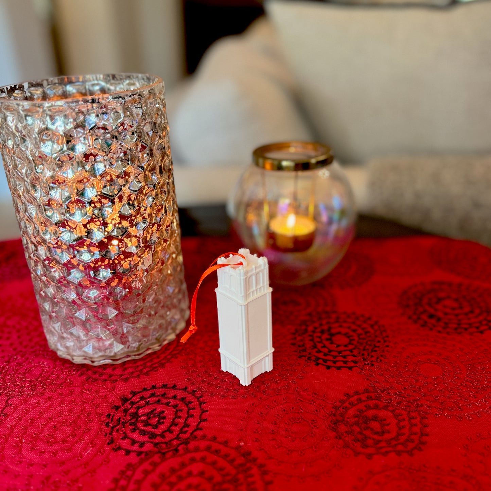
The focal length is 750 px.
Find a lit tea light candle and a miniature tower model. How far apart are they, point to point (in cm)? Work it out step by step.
Lit tea light candle: at (292, 232), depth ≈ 57.5 cm
Miniature tower model: at (244, 316), depth ≈ 46.0 cm
Offset in the image plane ≈ 6.5 cm
Depth offset = 57.5 − 46.0 = 11.5 cm
Total distance = √(offset in the image plane² + depth offset²) = √(6.5² + 11.5²) = 13.2 cm
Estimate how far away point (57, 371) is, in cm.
49.8
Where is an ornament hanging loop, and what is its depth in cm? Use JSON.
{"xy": [195, 293], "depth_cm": 47.7}
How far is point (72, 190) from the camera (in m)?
0.457
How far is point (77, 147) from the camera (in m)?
0.448
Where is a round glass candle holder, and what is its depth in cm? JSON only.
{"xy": [295, 210], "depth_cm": 61.0}
